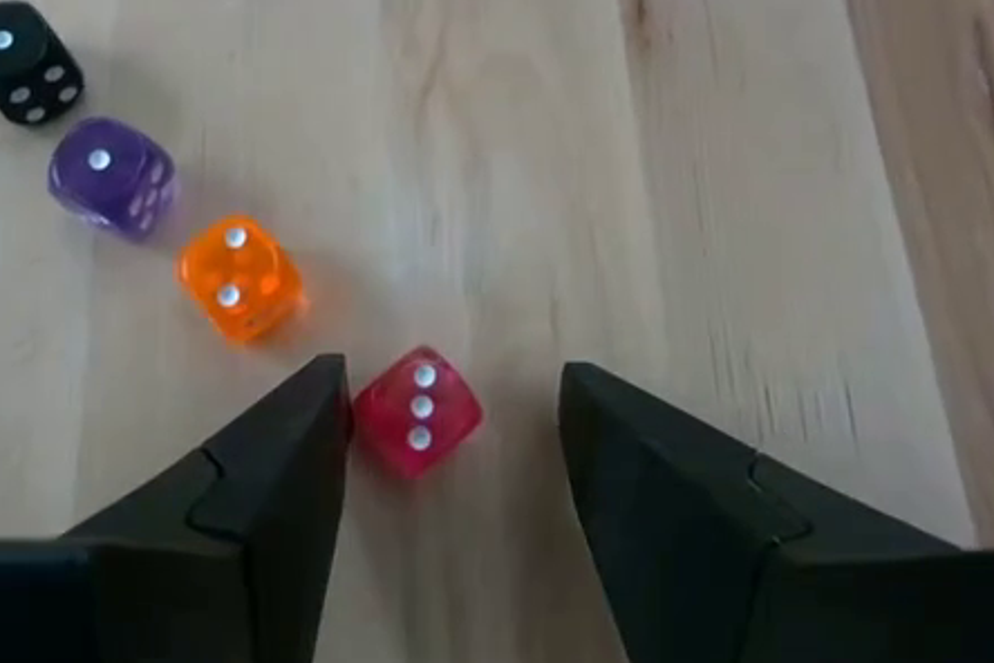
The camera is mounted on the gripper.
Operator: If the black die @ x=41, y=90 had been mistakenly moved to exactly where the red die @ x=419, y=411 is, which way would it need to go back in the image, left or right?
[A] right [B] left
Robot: [B] left
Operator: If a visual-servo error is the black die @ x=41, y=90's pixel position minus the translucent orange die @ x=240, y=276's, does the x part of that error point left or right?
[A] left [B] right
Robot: [A] left
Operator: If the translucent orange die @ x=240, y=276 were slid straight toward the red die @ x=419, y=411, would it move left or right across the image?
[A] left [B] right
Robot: [B] right
